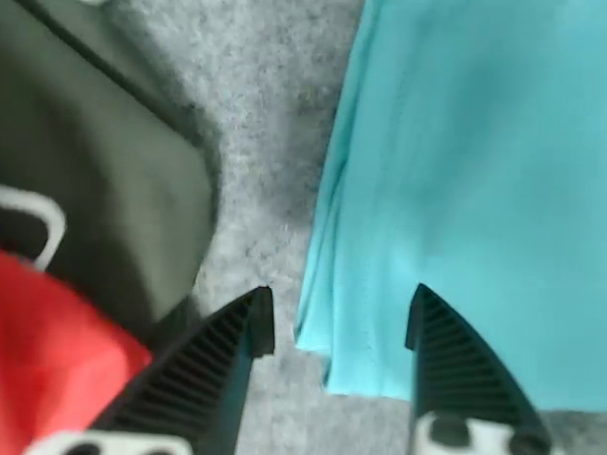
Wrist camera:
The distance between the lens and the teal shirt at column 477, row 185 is 0.148 metres.
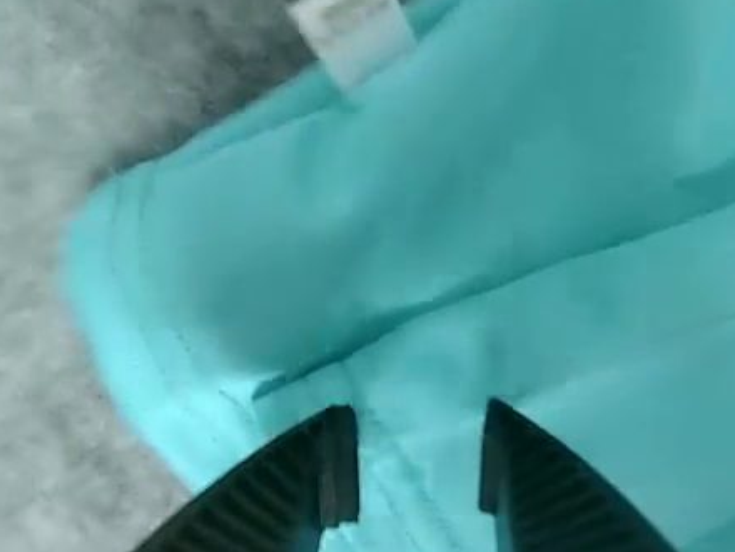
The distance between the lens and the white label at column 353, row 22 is 0.127 metres.
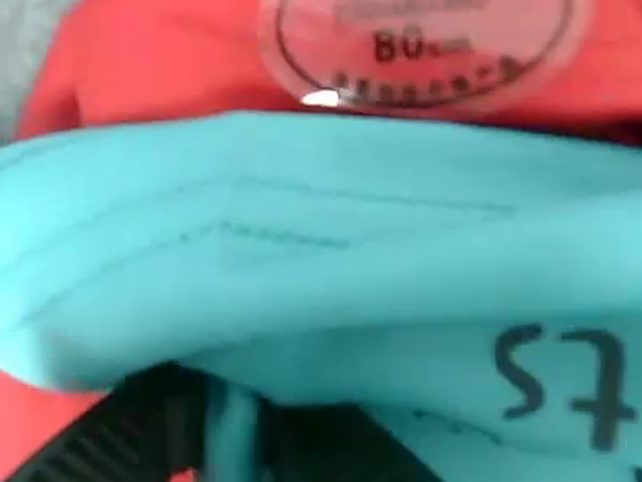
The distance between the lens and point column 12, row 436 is 0.120 metres.
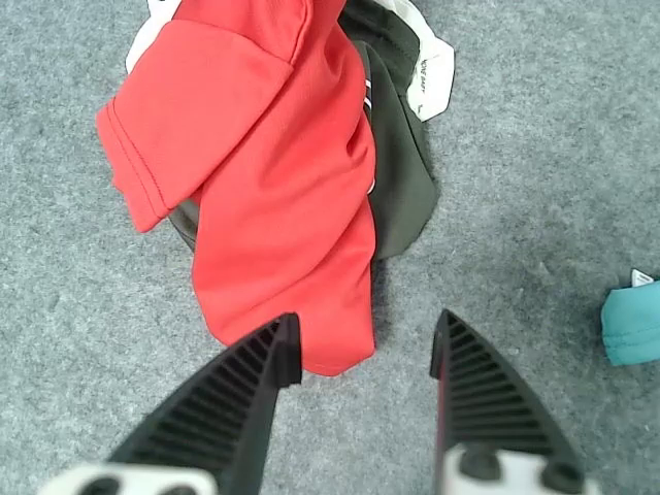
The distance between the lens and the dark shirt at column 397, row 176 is 0.267 metres.
